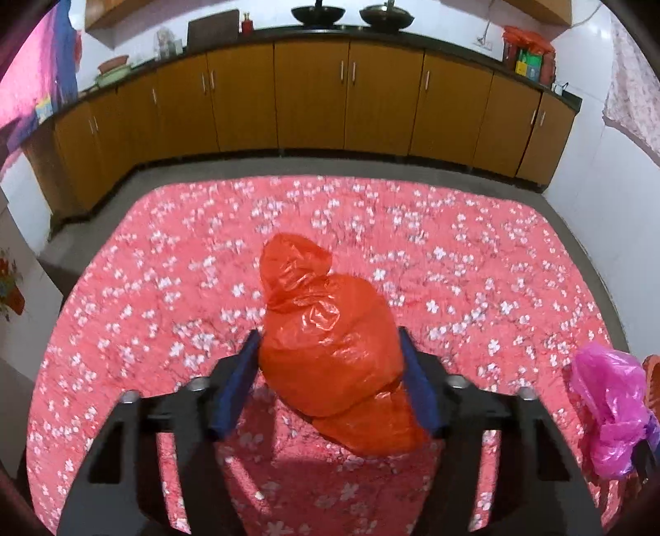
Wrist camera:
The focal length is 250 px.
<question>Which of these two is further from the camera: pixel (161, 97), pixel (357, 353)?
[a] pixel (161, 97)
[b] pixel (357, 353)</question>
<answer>[a] pixel (161, 97)</answer>
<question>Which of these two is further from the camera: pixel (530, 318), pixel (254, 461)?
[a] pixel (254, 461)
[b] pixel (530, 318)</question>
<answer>[b] pixel (530, 318)</answer>
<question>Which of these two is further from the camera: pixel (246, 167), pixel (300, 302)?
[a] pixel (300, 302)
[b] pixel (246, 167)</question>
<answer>[b] pixel (246, 167)</answer>
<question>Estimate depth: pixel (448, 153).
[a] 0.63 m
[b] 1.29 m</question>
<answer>[b] 1.29 m</answer>
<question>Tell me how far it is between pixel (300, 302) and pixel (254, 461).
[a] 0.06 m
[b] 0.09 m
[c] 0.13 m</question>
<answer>[b] 0.09 m</answer>
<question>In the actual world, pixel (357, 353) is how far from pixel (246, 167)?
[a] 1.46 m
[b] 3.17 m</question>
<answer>[a] 1.46 m</answer>
